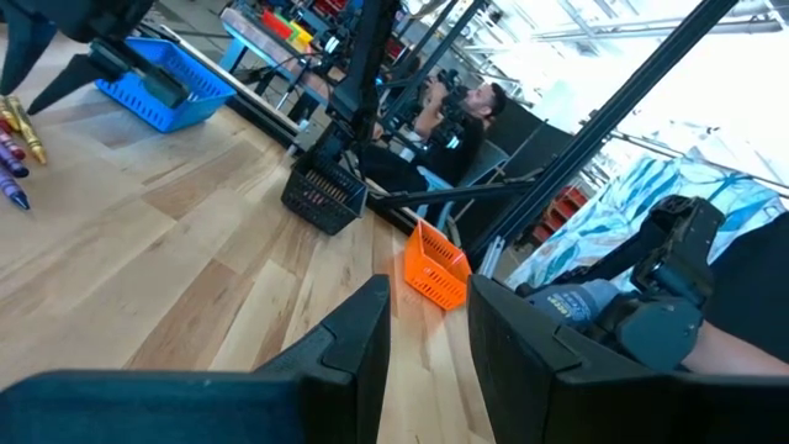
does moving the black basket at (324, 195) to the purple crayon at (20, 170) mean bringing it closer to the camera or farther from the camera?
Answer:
closer
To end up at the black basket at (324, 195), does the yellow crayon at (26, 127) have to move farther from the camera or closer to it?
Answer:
farther
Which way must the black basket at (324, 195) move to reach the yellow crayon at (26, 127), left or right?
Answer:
left
